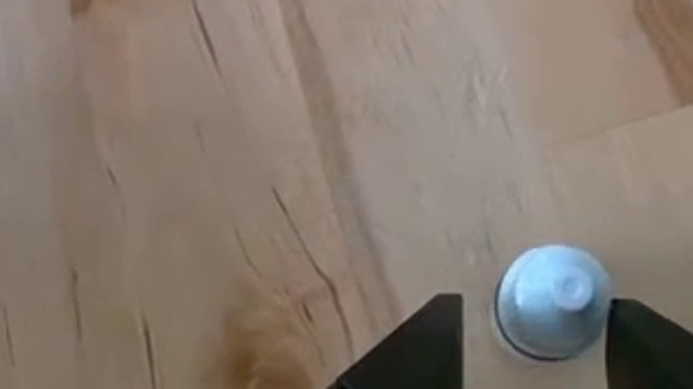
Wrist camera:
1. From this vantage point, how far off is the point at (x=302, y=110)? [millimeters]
Roughly 156 millimeters
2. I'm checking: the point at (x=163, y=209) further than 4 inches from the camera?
Yes
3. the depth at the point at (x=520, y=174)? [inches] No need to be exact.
Roughly 6 inches
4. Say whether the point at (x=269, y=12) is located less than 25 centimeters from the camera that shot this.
Yes
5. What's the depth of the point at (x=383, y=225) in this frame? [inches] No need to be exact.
Roughly 6 inches
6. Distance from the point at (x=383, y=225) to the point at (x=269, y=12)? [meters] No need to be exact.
Roughly 0.05 meters
